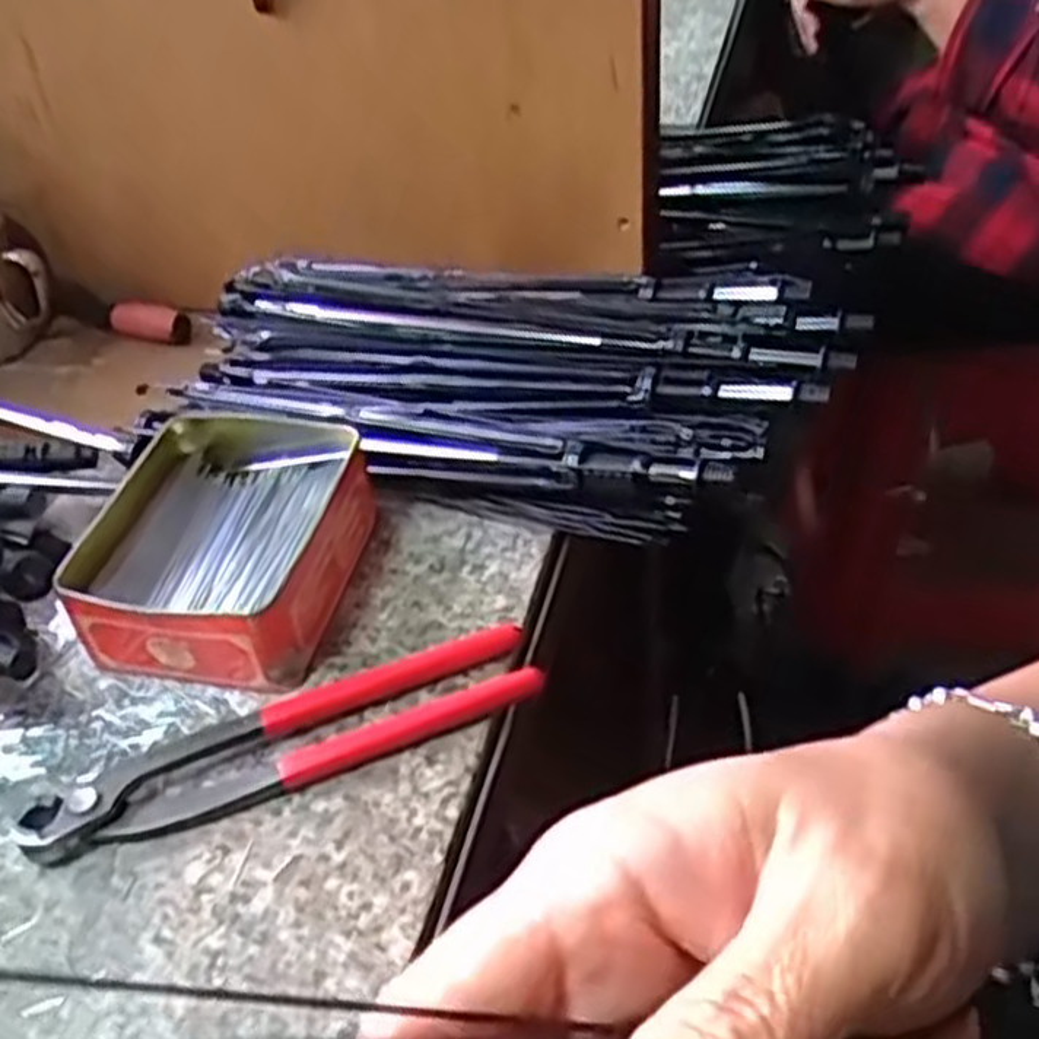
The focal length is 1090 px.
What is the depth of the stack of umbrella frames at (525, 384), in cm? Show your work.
Opposite edges: (179, 392), (823, 401)
Physical size parallel to the image plane: about 32.2 cm
Size in pixels = sqrt((823 - 179)^2 + (401 - 392)^2) = 644 px
Distance from the camera = focal length * physical size / size in pixels = 1090 * 32.2 / 644 = 54.5 cm
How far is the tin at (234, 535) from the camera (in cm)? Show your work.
Opposite edges: (63, 560), (360, 560)
Physical size parallel to the image plane: about 12.9 cm
Size in pixels = 360 - 63 = 297 px
Distance from the camera = focal length * physical size / size in pixels = 1090 * 12.9 / 297 = 47.3 cm
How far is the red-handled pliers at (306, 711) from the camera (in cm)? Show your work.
Opposite edges: (16, 837), (520, 644)
Physical size parallel to the image plane: about 20.5 cm
Size in pixels = sqrt((520 - 16)^2 + (837 - 644)^2) = 540 px
Distance from the camera = focal length * physical size / size in pixels = 1090 * 20.5 / 540 = 41.4 cm
